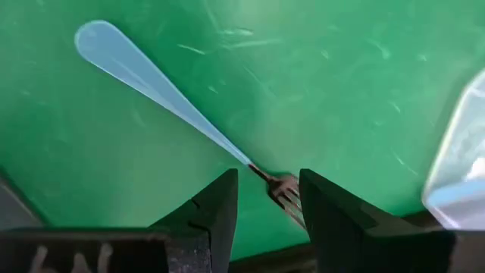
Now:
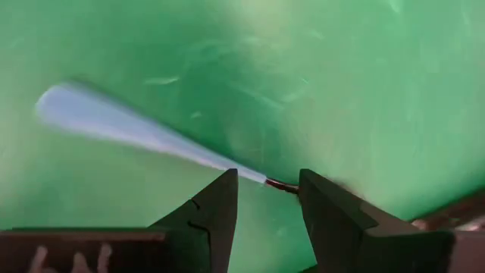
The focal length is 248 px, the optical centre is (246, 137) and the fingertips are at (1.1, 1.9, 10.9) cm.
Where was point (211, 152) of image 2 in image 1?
[211, 125]
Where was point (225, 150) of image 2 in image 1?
[221, 125]
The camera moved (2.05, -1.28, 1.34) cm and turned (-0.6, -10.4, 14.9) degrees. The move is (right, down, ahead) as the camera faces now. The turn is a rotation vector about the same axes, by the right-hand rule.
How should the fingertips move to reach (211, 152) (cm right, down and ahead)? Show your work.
Same point in image 1: (211, 125)
Lens distortion: small
Corrected for the turn = (211, 125) rotated by (0.6, 10.4, -14.9) degrees = (254, 126)
Shift in x = 254 − 211 = 43 px
Pixels from centre = 254 − 246 = 8 px
Depth = (focal length × move right − pixels from centre × move ahead) ÷ shift = (248 × 2.05 − 8 × 1.34) ÷ 43 = (508.4 − 10.72) ÷ 43 = 497.68 ÷ 43 = 11.6 cm
Right of the camera = (x − centre x) × depth ÷ focal length = (211 − 246) × 11.6 ÷ 248 = -1.6 cm
Down from the camera = (y − centre y) × depth ÷ focal length = (152 − 137) × 11.6 ÷ 248 = 0.7 cm
From the fingertips = (right, down, depth) − fingertips = (-1.6, 0.7, 11.6) − (1.1, 1.9, 10.9) = (-2.7, -1.2, 0.7) cm
Is that point where the fingertips would close? maybe
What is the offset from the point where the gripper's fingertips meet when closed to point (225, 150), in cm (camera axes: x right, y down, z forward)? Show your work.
Same point in image 1: (221, 125)
Lens distortion: small
Corrected for the turn = (221, 125) rotated by (0.6, 10.4, -14.9) degrees = (263, 123)
Shift in x = 263 − 225 = 38 px
Pixels from centre = 263 − 246 = 17 px
Depth = (focal length × move right − pixels from centre × move ahead) ÷ shift = (248 × 2.05 − 17 × 1.34) ÷ 38 = (508.4 − 22.78) ÷ 38 = 485.62 ÷ 38 = 12.8 cm
Right of the camera = (x − centre x) × depth ÷ focal length = (225 − 246) × 12.8 ÷ 248 = -1.1 cm
Down from the camera = (y − centre y) × depth ÷ focal length = (150 − 137) × 12.8 ÷ 248 = 0.7 cm
From the fingertips = (right, down, depth) − fingertips = (-1.1, 0.7, 12.8) − (1.1, 1.9, 10.9) = (-2.2, -1.2, 1.9) cm
Is that point where the fingertips would close? no
